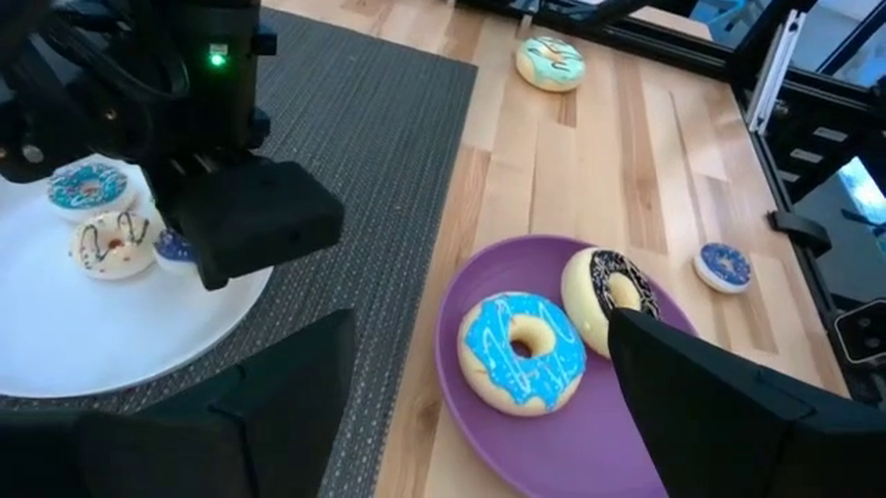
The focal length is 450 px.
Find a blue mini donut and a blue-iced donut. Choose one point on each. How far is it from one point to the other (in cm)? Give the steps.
Blue mini donut: at (90, 187), depth: about 30.0 cm
Blue-iced donut: at (523, 382), depth: about 26.7 cm
Difference in the image plane: about 31.1 cm
Depth difference = 30.0 - 26.7 = 3.3 cm
Distance = sqrt(difference in the image plane^2 + depth difference^2) = sqrt(31.1^2 + 3.3^2) = 31.3 cm
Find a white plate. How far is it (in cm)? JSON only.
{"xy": [97, 334], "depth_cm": 26.1}
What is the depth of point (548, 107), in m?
0.504
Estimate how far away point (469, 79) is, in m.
0.506
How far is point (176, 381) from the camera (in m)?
0.257
